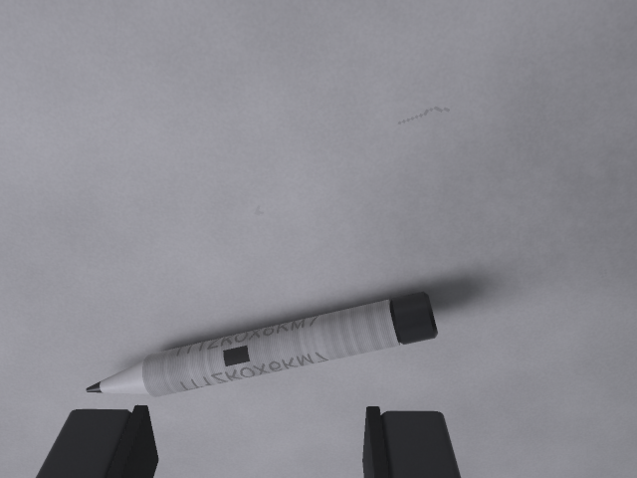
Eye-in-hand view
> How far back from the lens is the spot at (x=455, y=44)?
10.4 cm
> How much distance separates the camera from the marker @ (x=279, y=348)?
13.5 cm
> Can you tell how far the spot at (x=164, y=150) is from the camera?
11.7 cm
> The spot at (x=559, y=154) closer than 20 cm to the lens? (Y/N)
Y
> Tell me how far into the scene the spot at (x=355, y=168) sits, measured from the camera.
11.9 cm
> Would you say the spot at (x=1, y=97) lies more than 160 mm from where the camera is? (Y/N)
N
